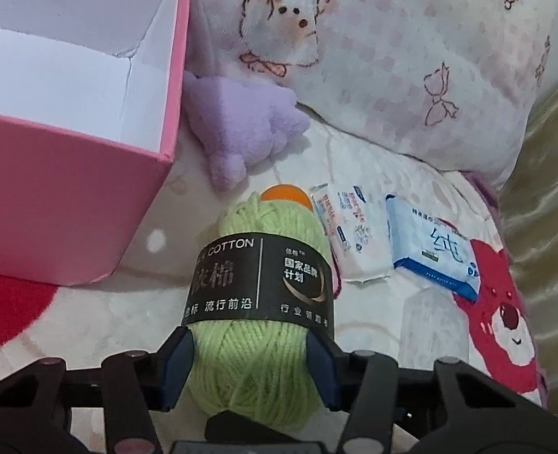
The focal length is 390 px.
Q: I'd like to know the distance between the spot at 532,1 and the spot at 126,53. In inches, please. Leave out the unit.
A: 19.1
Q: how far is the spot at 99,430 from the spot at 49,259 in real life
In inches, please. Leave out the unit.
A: 3.1
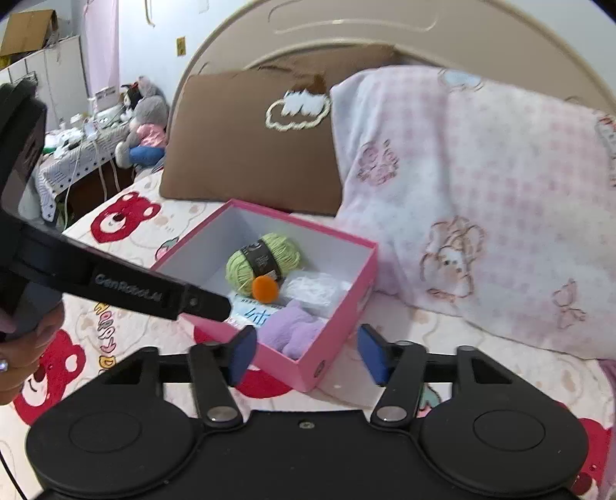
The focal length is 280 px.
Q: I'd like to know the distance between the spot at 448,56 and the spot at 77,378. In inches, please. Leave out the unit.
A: 33.9
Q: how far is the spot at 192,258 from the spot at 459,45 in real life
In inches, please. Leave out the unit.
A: 23.9
